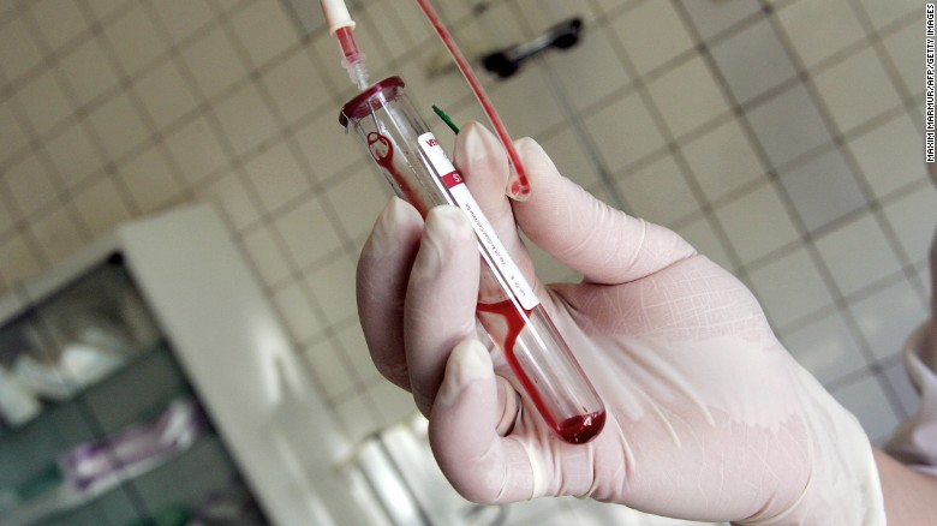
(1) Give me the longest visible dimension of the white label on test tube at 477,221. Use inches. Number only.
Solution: 2.0
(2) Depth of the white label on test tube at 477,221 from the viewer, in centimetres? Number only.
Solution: 26.9
